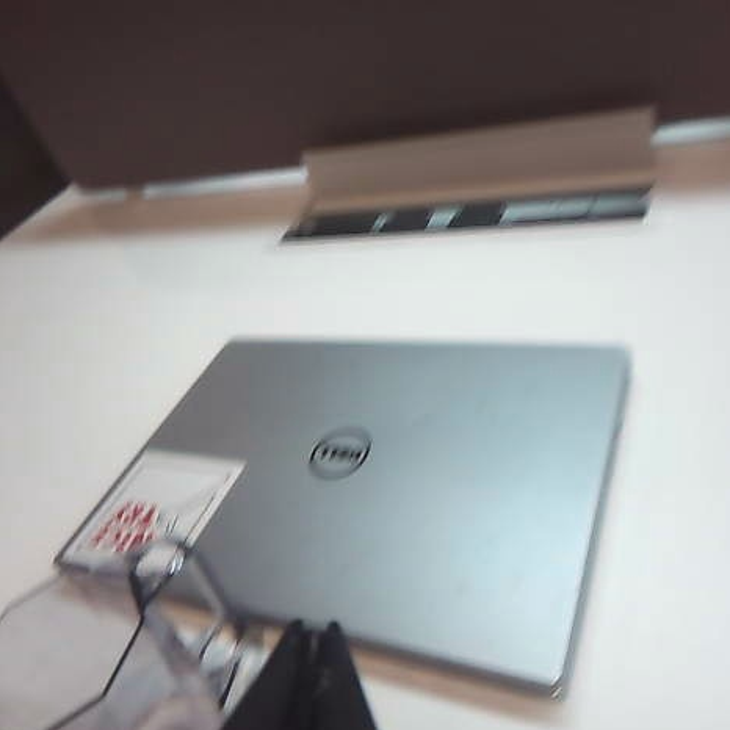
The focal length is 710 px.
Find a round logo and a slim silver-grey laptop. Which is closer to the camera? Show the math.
Round logo: at (340, 450), depth ~ 45.3 cm
Slim silver-grey laptop: at (414, 500), depth ~ 40.3 cm
Comparison: 40.3 < 45.3
Closer: slim silver-grey laptop
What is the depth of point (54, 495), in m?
0.539
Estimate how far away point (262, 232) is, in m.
0.793
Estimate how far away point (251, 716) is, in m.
0.079
